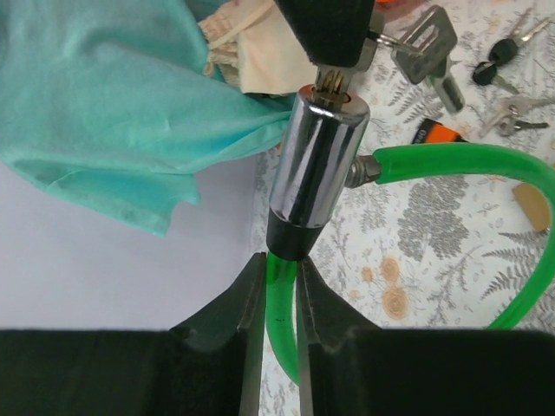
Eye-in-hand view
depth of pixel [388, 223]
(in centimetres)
Approx. 46.8 cm
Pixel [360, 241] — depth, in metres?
Approx. 0.505 m
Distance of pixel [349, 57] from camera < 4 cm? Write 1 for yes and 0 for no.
0
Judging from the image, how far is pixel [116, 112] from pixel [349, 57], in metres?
Approx. 0.459 m
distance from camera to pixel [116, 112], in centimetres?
Approx. 48.5 cm
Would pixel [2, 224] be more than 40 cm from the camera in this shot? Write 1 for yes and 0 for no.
1
